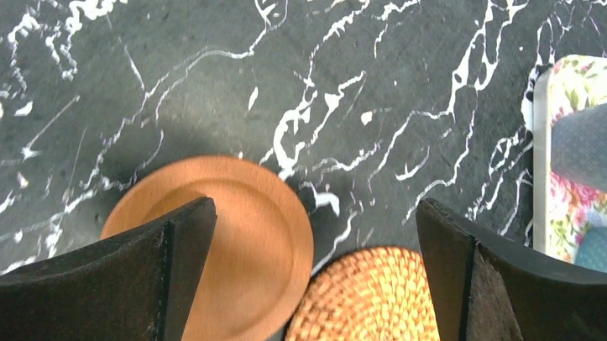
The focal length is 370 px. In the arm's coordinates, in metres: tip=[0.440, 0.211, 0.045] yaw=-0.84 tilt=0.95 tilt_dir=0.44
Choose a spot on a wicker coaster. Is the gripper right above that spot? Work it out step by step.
Wicker coaster: pixel (364, 316)
Spot straight below the gripper: (297, 201)
Error right in the image ≈ 0.037 m
Error up in the image ≈ -0.062 m
Image right, in the arm's axes = (cos(yaw), sin(yaw)) = (cos(-0.84), sin(-0.84)) = (0.667, -0.745)
Image up, in the arm's axes = (-sin(yaw), cos(yaw)) = (0.745, 0.667)
Move = error right · image right + error up · image up = 0.037 · (0.667, -0.745) + (-0.062) · (0.745, 0.667) = (-0.022, -0.069) m
Target = tip + move = (0.440, 0.211) + (-0.022, -0.069) = (0.418, 0.142) m
Length of the move = √((-0.022)² + (-0.069)²) = 0.072 m
Lined up (within 0.02 m)? 0.072 ≥ 0.02, so no
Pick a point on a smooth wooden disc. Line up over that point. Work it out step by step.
Smooth wooden disc: pixel (259, 261)
Spot straight below the gripper: (297, 201)
Error right in the image ≈ -0.018 m
Error up in the image ≈ -0.027 m
Image right, in the arm's axes = (cos(yaw), sin(yaw)) = (cos(-0.84), sin(-0.84)) = (0.667, -0.745)
Image up, in the arm's axes = (-sin(yaw), cos(yaw)) = (0.745, 0.667)
Move = error right · image right + error up · image up = -0.018 · (0.667, -0.745) + (-0.027) · (0.745, 0.667) = (-0.032, -0.005) m
Target = tip + move = (0.440, 0.211) + (-0.032, -0.005) = (0.408, 0.206) m
Length of the move = √((-0.032)² + (-0.005)²) = 0.032 m
Lined up before the move (within 0.02 m)? 0.032 ≥ 0.02, so no
